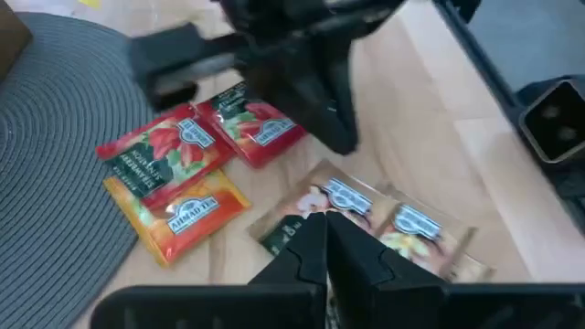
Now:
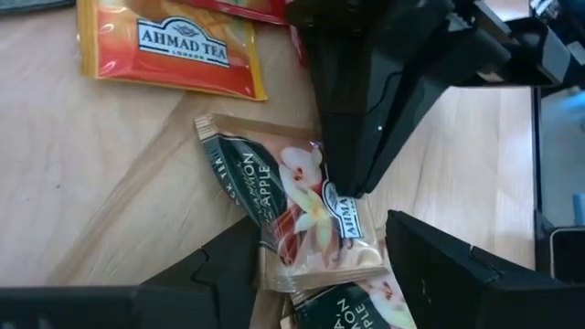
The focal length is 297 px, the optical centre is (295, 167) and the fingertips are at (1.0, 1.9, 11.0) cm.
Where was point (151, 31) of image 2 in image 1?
[174, 221]
